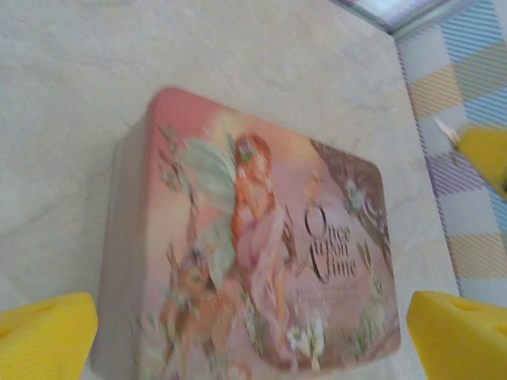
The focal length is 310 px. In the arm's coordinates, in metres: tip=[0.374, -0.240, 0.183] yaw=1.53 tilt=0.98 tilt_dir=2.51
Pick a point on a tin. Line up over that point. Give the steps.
Tin: pixel (261, 237)
Where the gripper would land: (148, 302)
Gap right in the picture: about 0.072 m
Gap up in the picture: about 0.038 m
Picture right, in the arm's axes = (cos(yaw), sin(yaw)) = (cos(1.53), sin(1.53)) = (0.041, 0.999)
Picture up, in the arm's axes = (-sin(yaw), cos(yaw)) = (-0.999, 0.041)
Move = gap right * picture right + gap up * picture up = 0.072 * (0.041, 0.999) + 0.038 * (-0.999, 0.041) = (-0.035, 0.073) m
Target = tip + move = (0.374, -0.240) + (-0.035, 0.073) = (0.339, -0.167) m
Distance to move = sqrt((-0.035)^2 + 0.073^2) = 0.081 m
Lined up before moving (within 0.02 m)? 0.081 >= 0.02, so no
